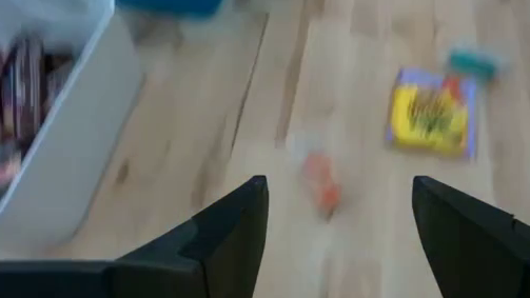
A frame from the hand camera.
How far apart are the jaw tips and the yellow packet at (432,111)? Tell me briefly.

Looks like 220 millimeters.

